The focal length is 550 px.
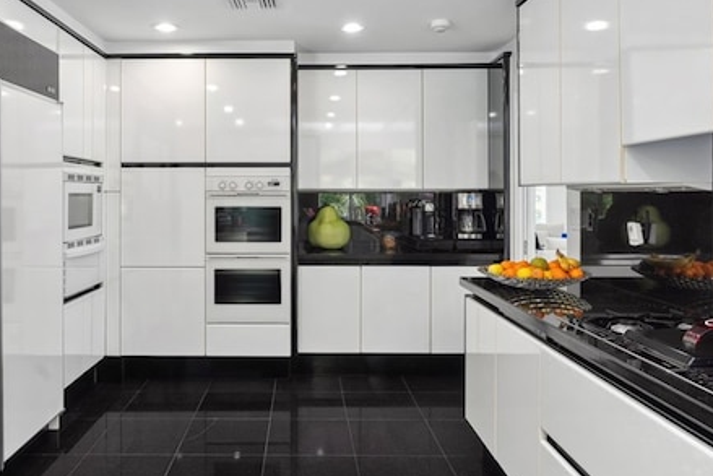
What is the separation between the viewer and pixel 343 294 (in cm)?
417

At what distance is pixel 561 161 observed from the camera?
2535 millimetres

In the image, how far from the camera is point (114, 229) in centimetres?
385

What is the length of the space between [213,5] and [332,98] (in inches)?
53.7

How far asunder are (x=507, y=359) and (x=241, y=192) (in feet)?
7.58

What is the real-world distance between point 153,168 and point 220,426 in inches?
73.7

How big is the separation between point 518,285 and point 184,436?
1.96 m

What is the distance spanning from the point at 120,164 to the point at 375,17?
2.08 metres

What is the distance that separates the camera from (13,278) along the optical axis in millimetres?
2297

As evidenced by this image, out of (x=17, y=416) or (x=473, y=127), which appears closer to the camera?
(x=17, y=416)

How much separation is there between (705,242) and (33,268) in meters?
2.78

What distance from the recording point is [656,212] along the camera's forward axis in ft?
7.79

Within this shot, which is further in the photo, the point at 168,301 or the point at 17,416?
the point at 168,301

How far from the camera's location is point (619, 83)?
2056 mm

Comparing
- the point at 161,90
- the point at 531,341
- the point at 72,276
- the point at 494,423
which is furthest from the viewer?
the point at 161,90

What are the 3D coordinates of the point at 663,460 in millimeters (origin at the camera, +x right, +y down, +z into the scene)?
(672, 489, 1324)

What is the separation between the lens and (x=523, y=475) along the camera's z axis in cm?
215

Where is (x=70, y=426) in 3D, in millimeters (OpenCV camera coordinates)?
(-1672, 1100, 3132)

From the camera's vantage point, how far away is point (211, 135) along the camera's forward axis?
12.8ft

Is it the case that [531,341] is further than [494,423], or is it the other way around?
[494,423]

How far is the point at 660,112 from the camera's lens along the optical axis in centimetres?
185

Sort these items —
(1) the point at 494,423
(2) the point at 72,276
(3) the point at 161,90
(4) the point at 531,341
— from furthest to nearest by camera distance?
(3) the point at 161,90
(2) the point at 72,276
(1) the point at 494,423
(4) the point at 531,341

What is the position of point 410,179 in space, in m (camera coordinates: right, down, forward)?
(0.41, -0.46, 4.36)
